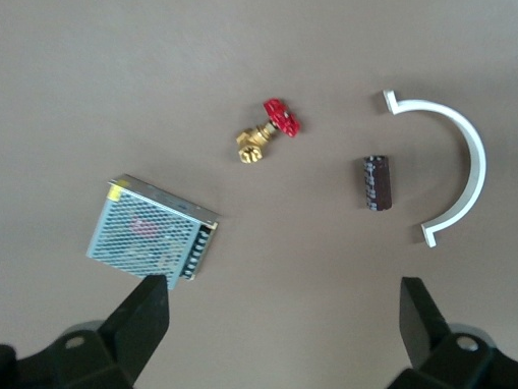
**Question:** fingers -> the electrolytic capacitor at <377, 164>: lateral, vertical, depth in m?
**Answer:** Move 0.089 m right, 0.018 m up and 0.297 m forward.

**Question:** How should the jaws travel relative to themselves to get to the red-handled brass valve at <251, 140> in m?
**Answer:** Approximately 0.055 m left, 0.047 m up and 0.295 m forward.

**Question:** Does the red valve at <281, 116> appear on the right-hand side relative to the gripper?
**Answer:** Nope.

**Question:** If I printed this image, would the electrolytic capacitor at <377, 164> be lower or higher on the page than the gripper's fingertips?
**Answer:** In the image, the electrolytic capacitor at <377, 164> appears higher than the gripper's fingertips.

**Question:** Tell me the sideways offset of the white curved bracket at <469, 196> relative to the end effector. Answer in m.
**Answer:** 0.205 m right, roughly.

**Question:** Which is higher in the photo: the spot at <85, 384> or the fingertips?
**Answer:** The fingertips are higher in the photo.

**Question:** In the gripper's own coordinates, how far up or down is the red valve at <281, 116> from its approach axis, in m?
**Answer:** The TCP, moving up or down in the gripper's own frame to center on the red valve at <281, 116>, needs to go 0.074 m up.

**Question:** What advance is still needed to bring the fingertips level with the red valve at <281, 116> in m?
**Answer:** 0.278 m forward.

